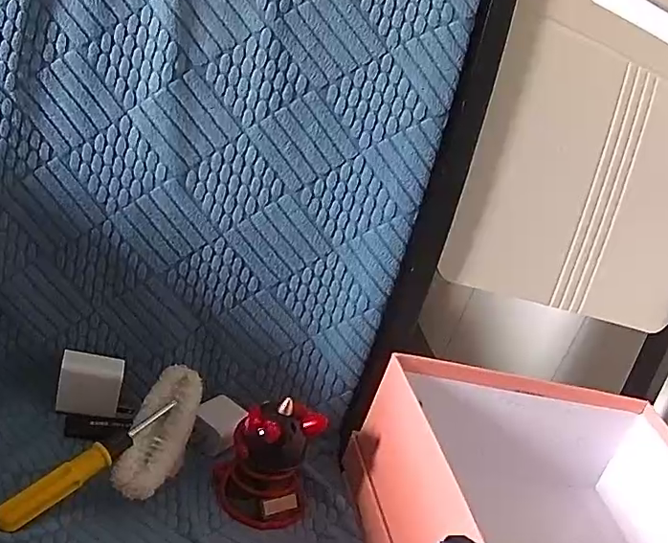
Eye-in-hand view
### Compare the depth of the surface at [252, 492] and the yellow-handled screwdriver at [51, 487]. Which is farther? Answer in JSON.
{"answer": "surface at [252, 492]"}

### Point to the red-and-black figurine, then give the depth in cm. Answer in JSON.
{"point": [266, 468], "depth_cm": 52.7}

